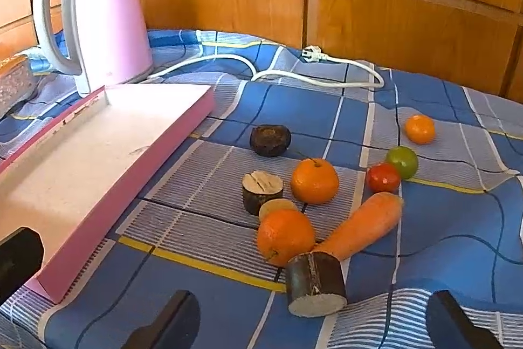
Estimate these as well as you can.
Which half of the frame is the better place to drop a tool that must not touch the carrot, right or left?
left
If the large orange at x=284, y=234 tows the small tangerine at x=420, y=129 behind it, which way is the pair heading in the image, right or left?
left
Which vertical edge of the frame is not the closest one to the red fruit at x=384, y=177, right or left?
left
If the rule is 'grab the dark cut cylinder at x=317, y=282 unless it is farther from the camera than the small tangerine at x=420, y=129', should the dark cut cylinder at x=317, y=282 be grabbed?
yes
From the camera's view, which side of the large orange at x=284, y=234 faces away from the small tangerine at x=420, y=129, left or right, so a sideways reach there won't hit the small tangerine at x=420, y=129?
left
Does the small tangerine at x=420, y=129 fall short of being as far from the camera as the dark cut cylinder at x=317, y=282?
no
